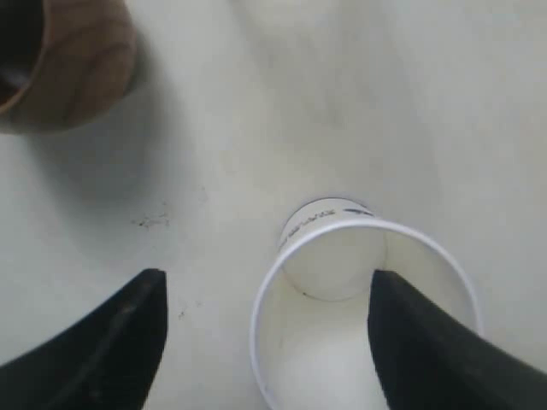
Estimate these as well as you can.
* **left/right shift for the paper cup at pixel (342,255):** right by 3.6 cm
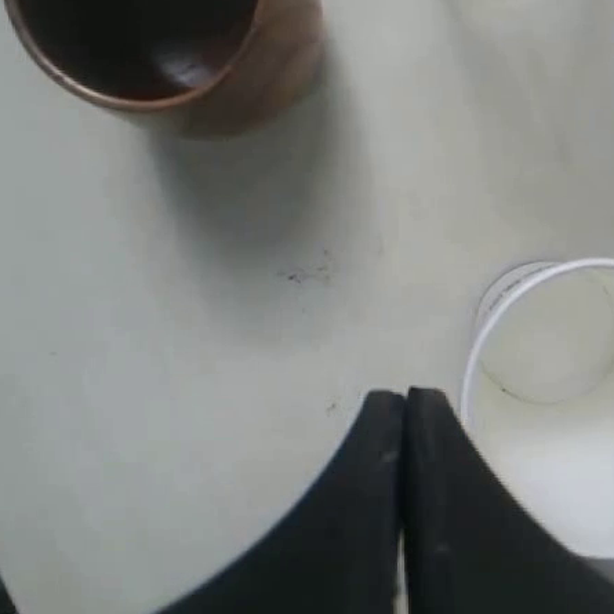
* **left/right shift for the brown wooden cup at pixel (166,31):** left by 7.9 cm
